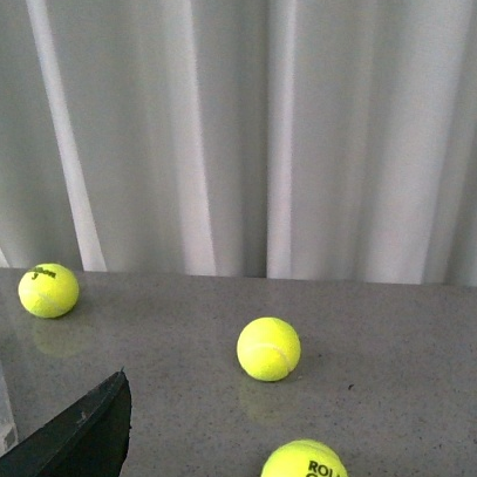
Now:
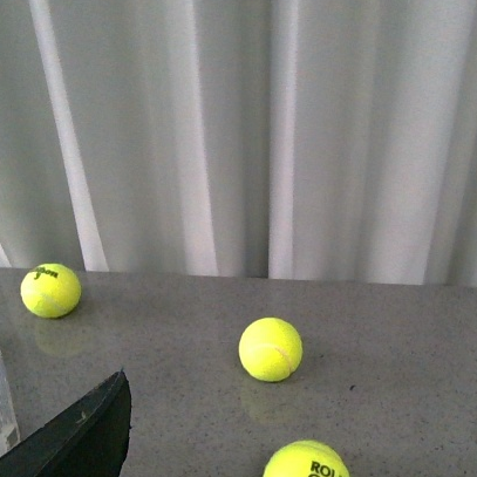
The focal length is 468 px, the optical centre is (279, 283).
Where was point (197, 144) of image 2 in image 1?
[195, 144]
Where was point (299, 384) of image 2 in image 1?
[297, 384]
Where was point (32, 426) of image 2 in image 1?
[30, 426]
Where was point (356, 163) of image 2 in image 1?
[354, 162]
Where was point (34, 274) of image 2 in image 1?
[32, 274]
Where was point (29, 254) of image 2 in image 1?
[27, 255]
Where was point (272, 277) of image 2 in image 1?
[270, 276]
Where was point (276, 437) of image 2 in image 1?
[274, 437]
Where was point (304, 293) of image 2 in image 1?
[302, 293]
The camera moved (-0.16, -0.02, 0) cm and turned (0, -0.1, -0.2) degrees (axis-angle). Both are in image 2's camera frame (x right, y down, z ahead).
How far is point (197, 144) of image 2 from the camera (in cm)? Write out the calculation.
Same point in image 1: (195, 144)
Lens distortion: small
Without the rotation = (195, 144) rotated by (0, 0.1, 0.2) degrees = (196, 144)
Disparity in x = 196 - 197 = -1 px, too small to triangulate
Depth ~ 60.9 cm
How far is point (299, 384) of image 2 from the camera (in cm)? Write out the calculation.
Same point in image 1: (297, 384)
Lens distortion: small
Without the rotation = (297, 384) rotated by (0, 0.1, 0.2) degrees = (297, 384)
Disparity in x = 297 - 299 = -2 px, too small to triangulate
Depth ~ 51.2 cm
